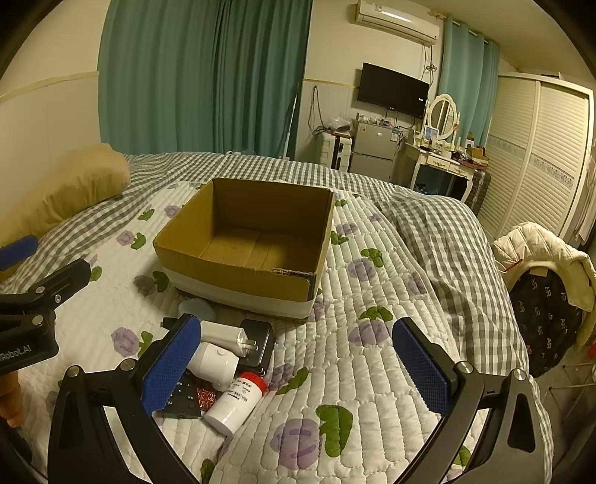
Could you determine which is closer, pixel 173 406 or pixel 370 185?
pixel 173 406

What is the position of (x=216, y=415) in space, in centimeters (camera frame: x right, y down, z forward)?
(-7.9, 16.1, 17.1)

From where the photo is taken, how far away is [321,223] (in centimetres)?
41.2

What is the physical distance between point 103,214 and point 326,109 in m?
2.293

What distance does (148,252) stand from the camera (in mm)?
364

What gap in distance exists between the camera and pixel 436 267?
0.289 m

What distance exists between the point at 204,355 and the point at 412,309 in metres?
0.241

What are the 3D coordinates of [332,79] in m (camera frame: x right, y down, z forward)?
(0.352, -1.728, 1.837)

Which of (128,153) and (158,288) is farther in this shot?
(128,153)

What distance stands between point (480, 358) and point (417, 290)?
124mm

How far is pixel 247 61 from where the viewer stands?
178.9 cm

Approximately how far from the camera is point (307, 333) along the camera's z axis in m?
0.303

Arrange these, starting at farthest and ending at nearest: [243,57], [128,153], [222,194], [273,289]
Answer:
[243,57]
[128,153]
[222,194]
[273,289]

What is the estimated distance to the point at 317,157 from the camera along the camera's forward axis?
208.4 centimetres

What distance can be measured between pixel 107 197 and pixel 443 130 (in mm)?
2808

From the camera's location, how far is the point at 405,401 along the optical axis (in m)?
0.141

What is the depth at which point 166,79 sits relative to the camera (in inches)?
43.46

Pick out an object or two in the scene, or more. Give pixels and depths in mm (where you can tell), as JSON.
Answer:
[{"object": "dark flat case", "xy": [261, 342], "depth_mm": 265}, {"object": "white jacket", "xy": [543, 260]}, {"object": "red cap", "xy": [254, 380], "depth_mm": 225}, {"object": "white charger plug", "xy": [223, 336], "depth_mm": 233}]
